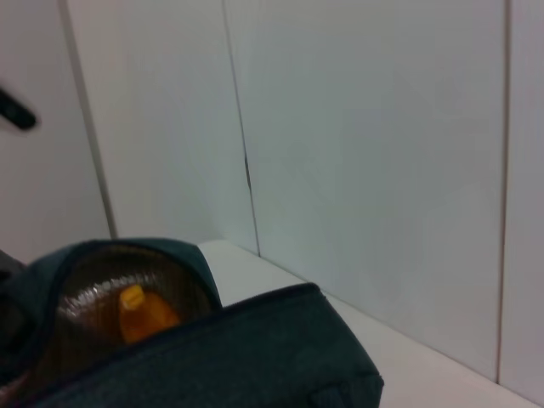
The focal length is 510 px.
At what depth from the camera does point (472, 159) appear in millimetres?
408

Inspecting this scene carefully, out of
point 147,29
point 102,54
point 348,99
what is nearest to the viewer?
point 348,99

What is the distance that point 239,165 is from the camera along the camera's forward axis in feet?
2.32

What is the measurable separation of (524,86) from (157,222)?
809mm

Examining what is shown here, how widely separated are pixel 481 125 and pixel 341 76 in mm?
153

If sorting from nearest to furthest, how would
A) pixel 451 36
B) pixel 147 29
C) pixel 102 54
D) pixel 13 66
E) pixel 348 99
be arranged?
pixel 451 36 → pixel 348 99 → pixel 147 29 → pixel 102 54 → pixel 13 66

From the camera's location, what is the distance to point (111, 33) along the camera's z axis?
36.83 inches

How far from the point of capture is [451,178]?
0.43 meters

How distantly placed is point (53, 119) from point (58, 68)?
134mm

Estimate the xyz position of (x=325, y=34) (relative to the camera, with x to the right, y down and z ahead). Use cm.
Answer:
(4.5, -16.5, 49.7)

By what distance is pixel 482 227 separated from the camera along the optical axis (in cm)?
41.9

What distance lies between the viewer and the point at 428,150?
1.439 feet

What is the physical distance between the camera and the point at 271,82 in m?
0.59

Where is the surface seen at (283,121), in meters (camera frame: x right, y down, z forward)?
(0.006, -0.097, 0.594)

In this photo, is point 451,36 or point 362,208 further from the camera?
point 362,208

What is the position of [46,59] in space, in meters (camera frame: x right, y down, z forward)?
(-0.593, -0.377, 1.331)

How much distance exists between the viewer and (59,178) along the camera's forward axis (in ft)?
4.70

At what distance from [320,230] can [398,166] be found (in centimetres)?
15.7

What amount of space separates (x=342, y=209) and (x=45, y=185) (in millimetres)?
1119

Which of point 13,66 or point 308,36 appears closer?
point 308,36

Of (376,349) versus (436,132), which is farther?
(376,349)

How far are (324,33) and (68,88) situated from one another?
107.2 centimetres

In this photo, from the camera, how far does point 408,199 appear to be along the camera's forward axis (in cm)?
47.5
